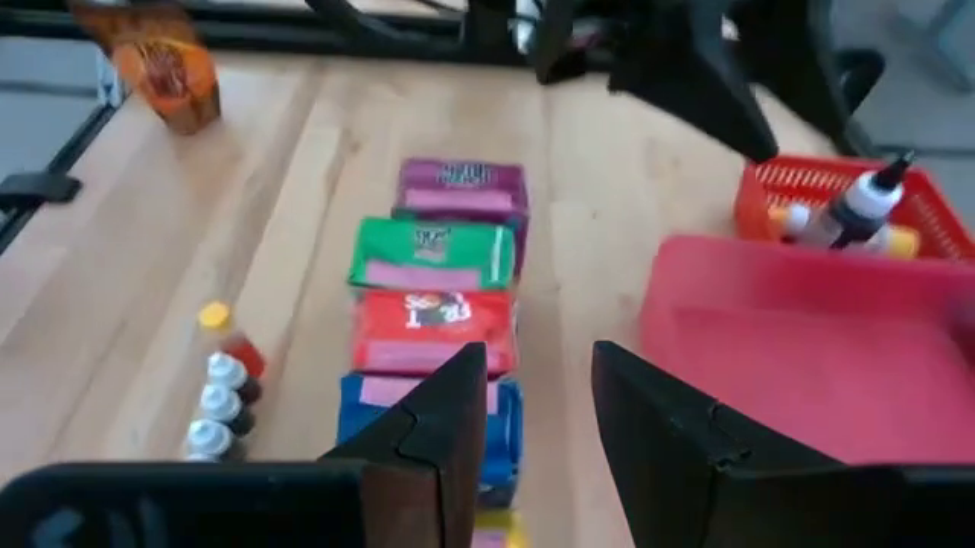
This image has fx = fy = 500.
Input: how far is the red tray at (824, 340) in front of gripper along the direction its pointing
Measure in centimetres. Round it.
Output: 23 cm
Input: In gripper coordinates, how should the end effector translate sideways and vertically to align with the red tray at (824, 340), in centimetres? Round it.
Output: right: 24 cm, down: 12 cm
